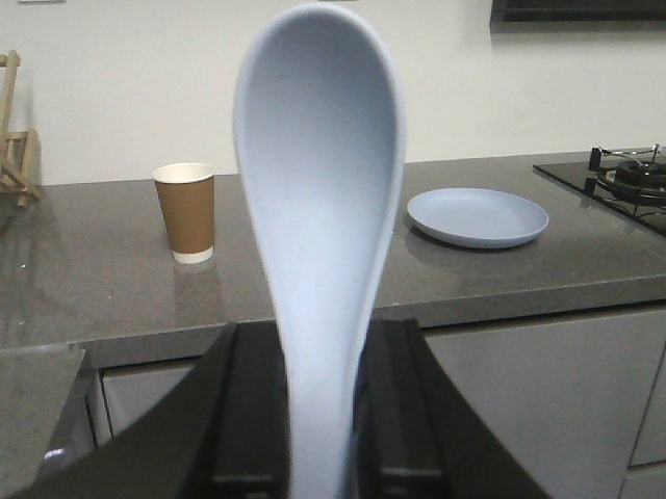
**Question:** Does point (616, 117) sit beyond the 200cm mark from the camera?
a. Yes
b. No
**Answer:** b

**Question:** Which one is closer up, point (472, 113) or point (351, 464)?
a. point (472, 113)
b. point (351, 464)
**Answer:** b

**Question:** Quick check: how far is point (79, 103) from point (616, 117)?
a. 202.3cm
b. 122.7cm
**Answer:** b

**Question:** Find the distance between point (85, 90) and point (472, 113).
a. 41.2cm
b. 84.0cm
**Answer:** b

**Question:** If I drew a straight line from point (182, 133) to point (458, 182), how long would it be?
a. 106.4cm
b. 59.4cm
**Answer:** b

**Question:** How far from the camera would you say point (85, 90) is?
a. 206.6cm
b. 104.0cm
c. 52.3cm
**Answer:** b

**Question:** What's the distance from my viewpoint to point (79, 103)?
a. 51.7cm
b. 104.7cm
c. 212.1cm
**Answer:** b

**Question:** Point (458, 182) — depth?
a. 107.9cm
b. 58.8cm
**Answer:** a

